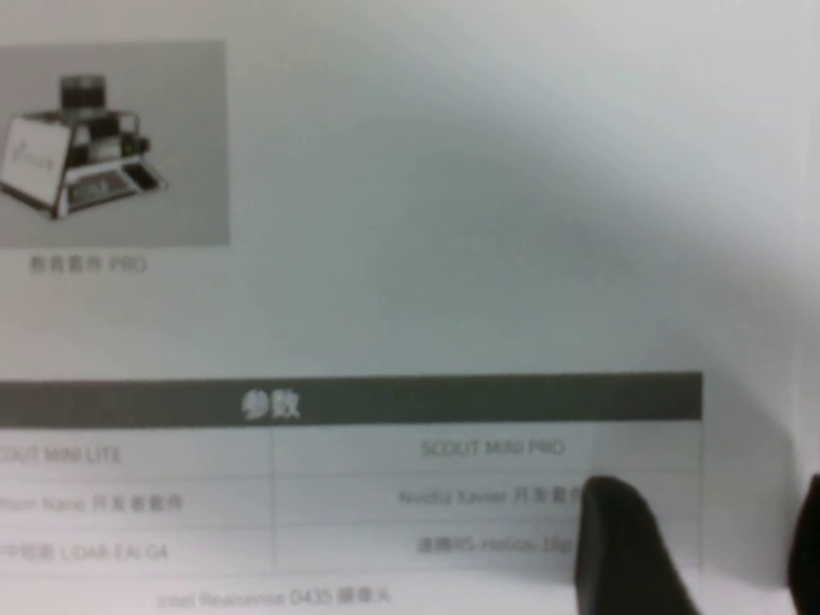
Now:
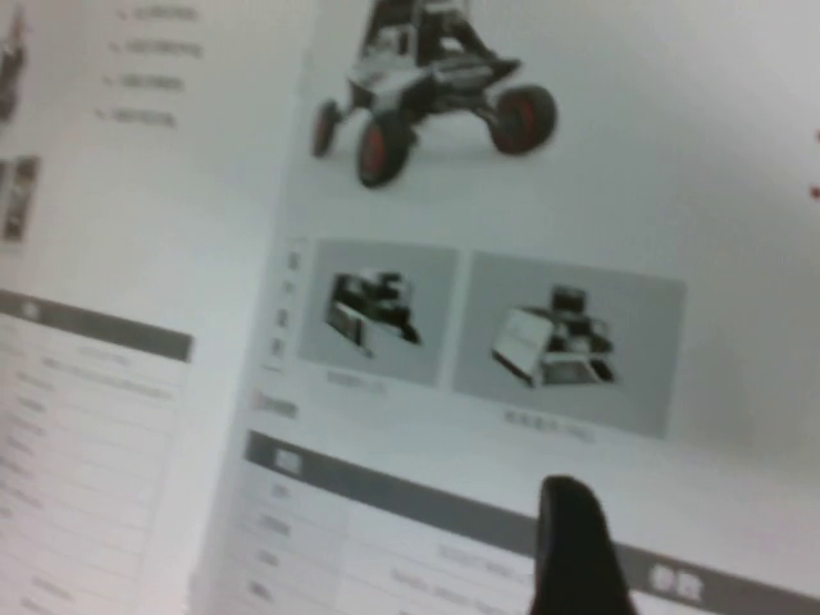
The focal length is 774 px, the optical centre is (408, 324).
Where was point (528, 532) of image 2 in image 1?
[80, 404]
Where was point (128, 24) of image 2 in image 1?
out of view
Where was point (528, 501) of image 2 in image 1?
[69, 366]
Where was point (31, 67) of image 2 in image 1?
out of view
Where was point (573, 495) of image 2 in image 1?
on the gripper
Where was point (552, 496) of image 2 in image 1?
on the gripper
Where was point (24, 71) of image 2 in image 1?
out of view
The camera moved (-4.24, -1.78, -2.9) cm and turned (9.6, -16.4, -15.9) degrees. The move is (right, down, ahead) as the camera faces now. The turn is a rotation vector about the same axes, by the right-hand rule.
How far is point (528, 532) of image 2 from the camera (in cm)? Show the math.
Match in image 1: (80, 404)
Lens distortion: small
Without the rotation = (80, 404) rotated by (-9.6, 16.4, 15.9) degrees = (287, 467)
Shift in x = 287 − 528 = -241 px
Pixels from centre = 287 − 408 = -121 px
Depth = (focal length × move right − pixels from centre × move ahead) / shift = (774 × (-4.24) − (-121) × (-2.9)) / (-241) = (-3281.76 − 350.9) / (-241) = -3632.66 / (-241) = 15.1 cm
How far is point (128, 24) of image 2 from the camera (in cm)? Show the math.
Match in image 1: out of view, so can't triangulate
Depth by eye ≈ 23.3 cm
